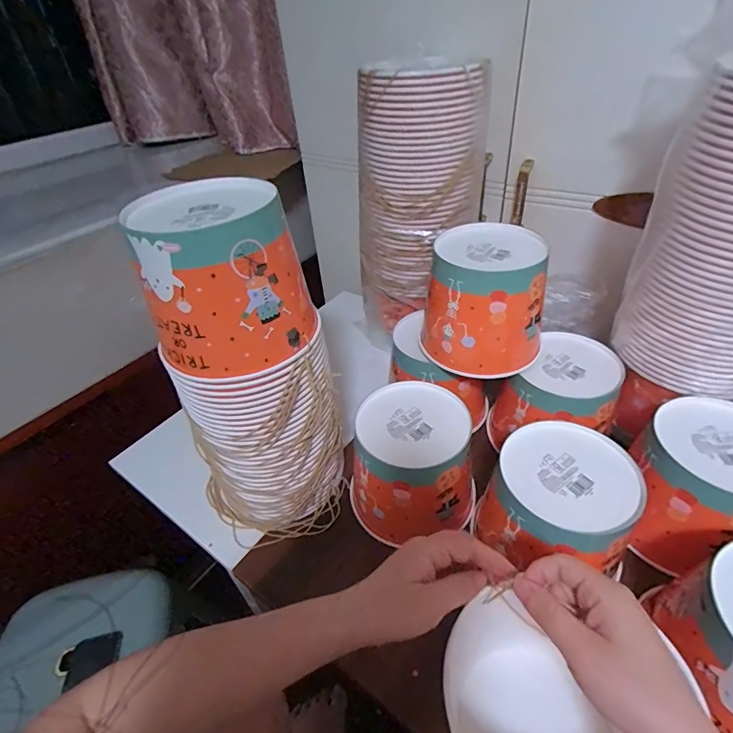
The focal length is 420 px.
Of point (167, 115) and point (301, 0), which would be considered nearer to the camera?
point (301, 0)

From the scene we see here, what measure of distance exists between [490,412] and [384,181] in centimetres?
37.8

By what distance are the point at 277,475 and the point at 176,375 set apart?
6.19 inches

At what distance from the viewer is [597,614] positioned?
0.827 ft

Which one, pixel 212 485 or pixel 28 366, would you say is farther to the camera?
pixel 28 366

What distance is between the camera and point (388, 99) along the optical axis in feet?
1.760

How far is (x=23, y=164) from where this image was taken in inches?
39.90

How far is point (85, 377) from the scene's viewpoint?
2.853ft

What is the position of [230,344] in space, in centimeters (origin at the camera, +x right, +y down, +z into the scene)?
(-11.8, -1.9, 36.5)

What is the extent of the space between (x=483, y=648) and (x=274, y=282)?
0.395m

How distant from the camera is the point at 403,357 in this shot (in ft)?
1.925

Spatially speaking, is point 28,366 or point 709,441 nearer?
point 709,441

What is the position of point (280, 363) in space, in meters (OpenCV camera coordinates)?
(-0.080, -0.003, 0.394)

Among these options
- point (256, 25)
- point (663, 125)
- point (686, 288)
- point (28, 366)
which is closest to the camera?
point (686, 288)

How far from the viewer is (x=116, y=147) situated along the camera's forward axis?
1.276 meters

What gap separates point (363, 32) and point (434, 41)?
228mm

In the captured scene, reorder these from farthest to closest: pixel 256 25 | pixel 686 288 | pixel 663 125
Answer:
pixel 256 25, pixel 663 125, pixel 686 288

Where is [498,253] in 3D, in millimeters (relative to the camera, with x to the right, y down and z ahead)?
(157, -134, 500)

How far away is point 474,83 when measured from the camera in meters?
0.516

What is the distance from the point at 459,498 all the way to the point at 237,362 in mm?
289

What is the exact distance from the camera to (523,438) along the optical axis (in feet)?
1.493

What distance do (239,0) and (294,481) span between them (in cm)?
117.5

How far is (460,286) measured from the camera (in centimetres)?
47.4
